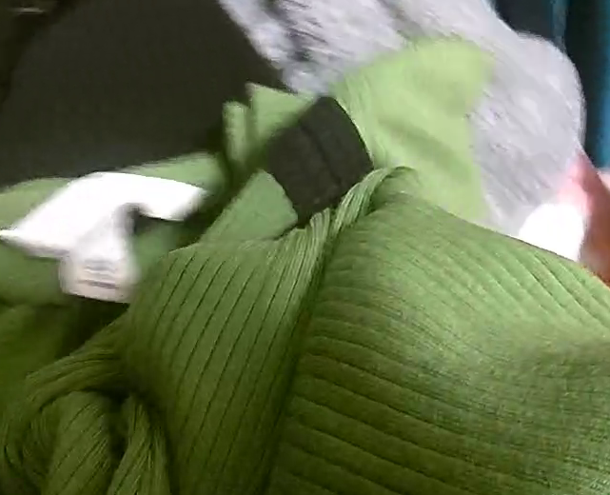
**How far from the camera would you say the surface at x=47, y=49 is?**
around 17.5 cm

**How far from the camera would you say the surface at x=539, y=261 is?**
around 8.6 cm

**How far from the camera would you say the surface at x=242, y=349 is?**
around 8.8 cm

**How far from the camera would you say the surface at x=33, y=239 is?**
around 15.1 cm

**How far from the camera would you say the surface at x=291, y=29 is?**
around 21.4 cm

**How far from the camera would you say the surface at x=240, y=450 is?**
around 8.2 cm

